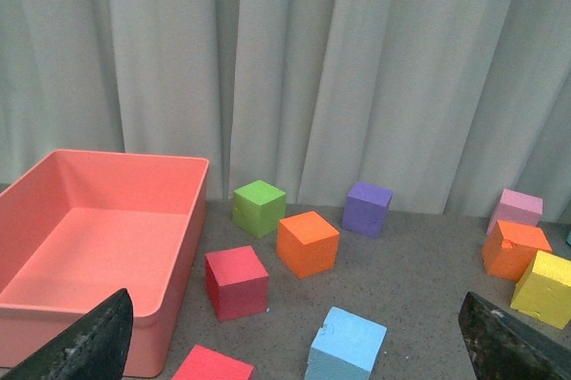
What move do the gripper fingers need, in their own frame, to reach the blue block at (348, 342)? No need to be exact. right 0.08m / down 0.21m / forward 0.19m
